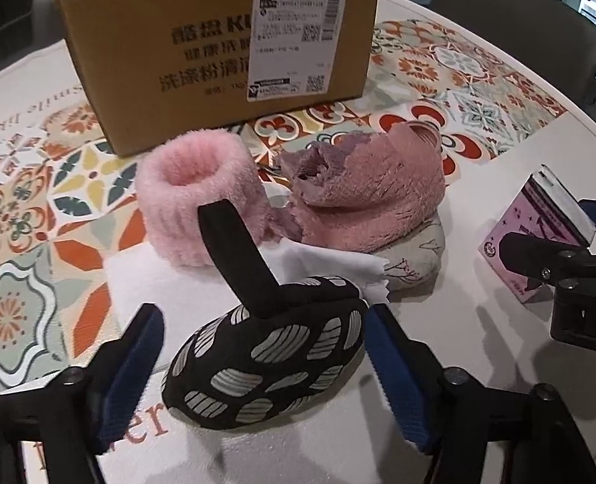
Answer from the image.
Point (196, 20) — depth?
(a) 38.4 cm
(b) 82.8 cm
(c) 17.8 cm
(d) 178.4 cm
(c)
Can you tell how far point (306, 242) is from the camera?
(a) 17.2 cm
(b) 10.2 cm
(a)
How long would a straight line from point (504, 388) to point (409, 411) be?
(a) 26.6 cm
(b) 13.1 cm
(b)
